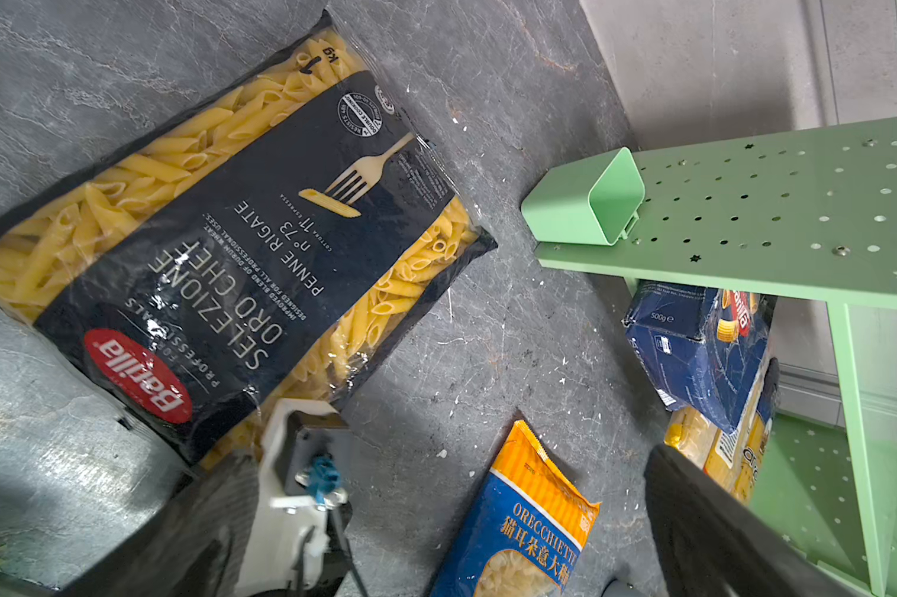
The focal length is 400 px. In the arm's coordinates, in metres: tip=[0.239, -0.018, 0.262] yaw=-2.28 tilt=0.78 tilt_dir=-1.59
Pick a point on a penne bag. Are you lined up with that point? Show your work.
Penne bag: at (231, 254)
Going straight down, the gripper lands at: (267, 341)
Offset right in the image: about -0.018 m
Offset up in the image: about 0.047 m
Image right, in the arm's axes = (cos(yaw), sin(yaw)) = (cos(-2.28), sin(-2.28)) = (-0.651, -0.759)
Image up, in the arm's axes = (-sin(yaw), cos(yaw)) = (0.759, -0.651)
Move = offset right * image right + offset up * image up = -0.018 * (-0.651, -0.759) + 0.047 * (0.759, -0.651) = (0.047, -0.017) m
New position = tip + move = (0.239, -0.018) + (0.047, -0.017) = (0.286, -0.035) m
Length of the move = sqrt(0.047^2 + (-0.017)^2) = 0.050 m
Lined up (within 0.02 m)? 0.050 >= 0.02, so no
